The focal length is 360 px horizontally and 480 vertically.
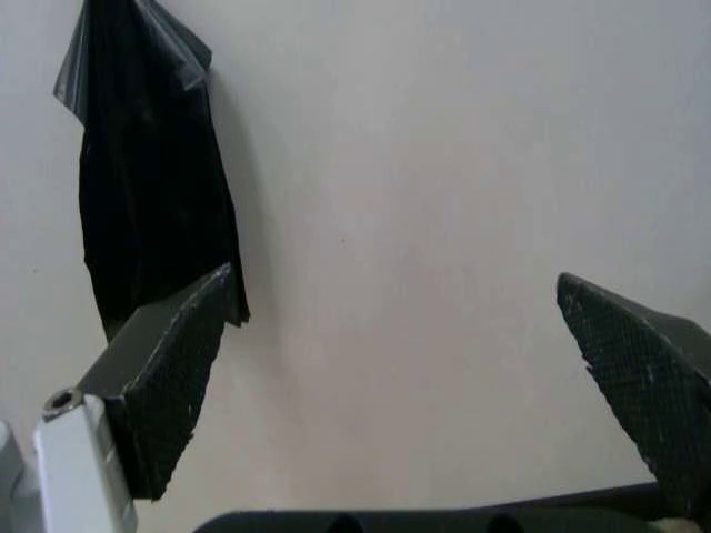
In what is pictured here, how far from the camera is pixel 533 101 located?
17.72 inches

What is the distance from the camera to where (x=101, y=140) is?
1.415 ft

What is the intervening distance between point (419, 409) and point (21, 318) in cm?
65.9

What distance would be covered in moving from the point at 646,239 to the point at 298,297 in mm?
484

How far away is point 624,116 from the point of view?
1.457 ft

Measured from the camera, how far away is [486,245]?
49.9 centimetres

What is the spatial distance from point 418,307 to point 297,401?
0.229m

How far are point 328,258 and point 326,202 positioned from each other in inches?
2.42

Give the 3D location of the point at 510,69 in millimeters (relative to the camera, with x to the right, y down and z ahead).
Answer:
(197, -183, 444)

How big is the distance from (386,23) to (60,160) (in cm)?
48.3

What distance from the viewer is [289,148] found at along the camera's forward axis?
492mm

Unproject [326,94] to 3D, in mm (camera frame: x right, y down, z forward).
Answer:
(-33, -168, 470)

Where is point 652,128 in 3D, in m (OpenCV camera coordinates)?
(0.377, -0.129, 0.445)

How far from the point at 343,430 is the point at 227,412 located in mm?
197

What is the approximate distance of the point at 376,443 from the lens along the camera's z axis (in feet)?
1.932

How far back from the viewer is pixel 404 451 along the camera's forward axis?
58.7cm

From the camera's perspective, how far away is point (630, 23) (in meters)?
0.421

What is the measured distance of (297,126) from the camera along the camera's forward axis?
48.3 cm

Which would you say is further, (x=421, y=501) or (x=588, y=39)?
(x=421, y=501)
